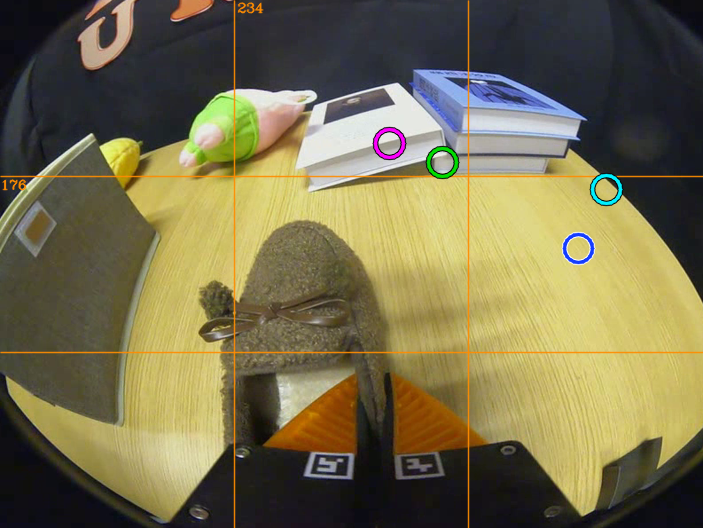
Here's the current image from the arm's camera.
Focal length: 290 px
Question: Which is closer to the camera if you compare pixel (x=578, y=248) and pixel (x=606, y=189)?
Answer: Pixel (x=578, y=248)

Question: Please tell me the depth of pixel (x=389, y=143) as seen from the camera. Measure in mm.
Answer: 271 mm

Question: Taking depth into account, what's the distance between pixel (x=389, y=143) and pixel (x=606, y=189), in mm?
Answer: 305 mm

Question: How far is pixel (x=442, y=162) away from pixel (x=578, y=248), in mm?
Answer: 183 mm

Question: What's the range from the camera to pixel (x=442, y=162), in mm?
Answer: 301 mm

